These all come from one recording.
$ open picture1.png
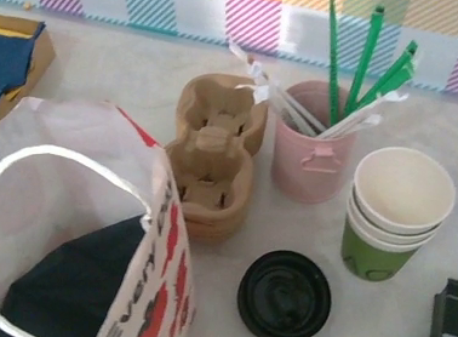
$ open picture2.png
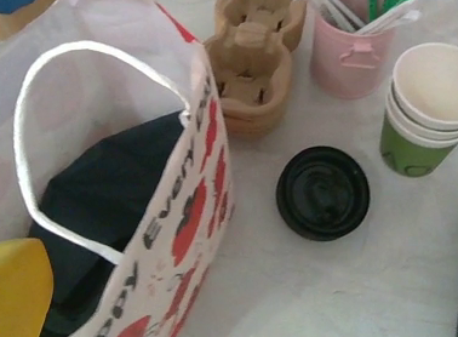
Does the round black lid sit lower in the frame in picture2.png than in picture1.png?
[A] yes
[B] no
[B] no

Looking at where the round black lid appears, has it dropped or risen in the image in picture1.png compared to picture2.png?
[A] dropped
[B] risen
[A] dropped

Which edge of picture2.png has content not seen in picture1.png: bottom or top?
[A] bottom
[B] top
[A] bottom

